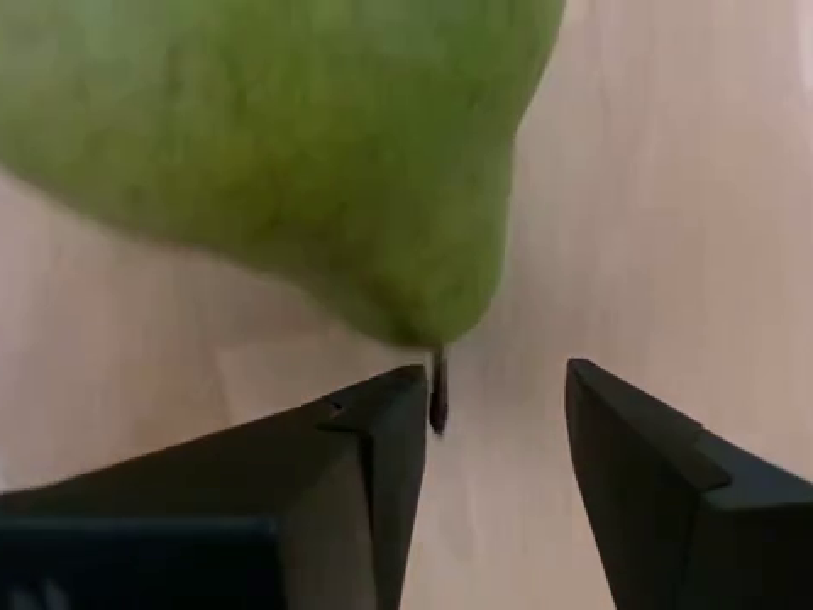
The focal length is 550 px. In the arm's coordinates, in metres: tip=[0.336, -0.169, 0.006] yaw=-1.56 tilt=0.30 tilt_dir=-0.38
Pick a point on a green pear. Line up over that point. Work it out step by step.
Green pear: at (276, 133)
Where the gripper would land: (476, 377)
Gap right in the picture: about -0.038 m
Gap up in the picture: about 0.047 m
Picture right, in the arm's axes = (cos(yaw), sin(yaw)) = (cos(-1.56), sin(-1.56)) = (0.011, -1.000)
Picture up, in the arm's axes = (-sin(yaw), cos(yaw)) = (1.000, 0.011)
Move = gap right * picture right + gap up * picture up = -0.038 * (0.011, -1.000) + 0.047 * (1.000, 0.011) = (0.047, 0.039) m
Target = tip + move = (0.336, -0.169) + (0.047, 0.039) = (0.383, -0.130) m
Distance to move = sqrt(0.047^2 + 0.039^2) = 0.061 m
Lined up before moving (within 0.02 m)? 0.061 >= 0.02, so no
